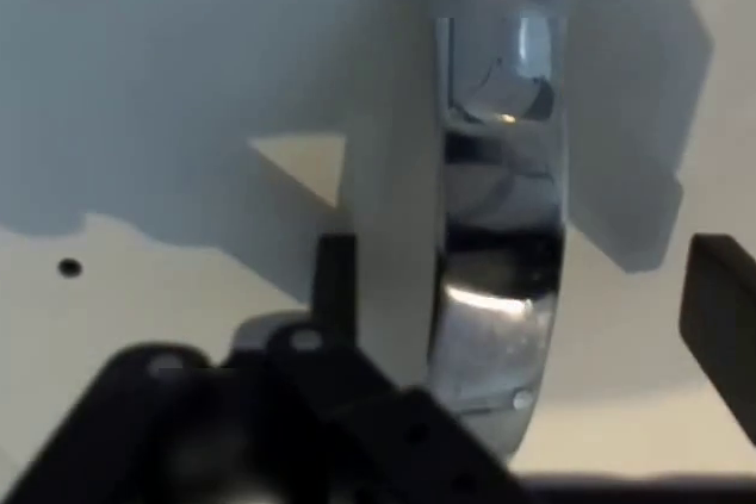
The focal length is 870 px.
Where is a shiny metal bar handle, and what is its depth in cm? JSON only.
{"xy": [500, 22], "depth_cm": 13.6}
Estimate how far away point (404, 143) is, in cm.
16.1
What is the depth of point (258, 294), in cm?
17.3
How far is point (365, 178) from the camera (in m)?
0.163
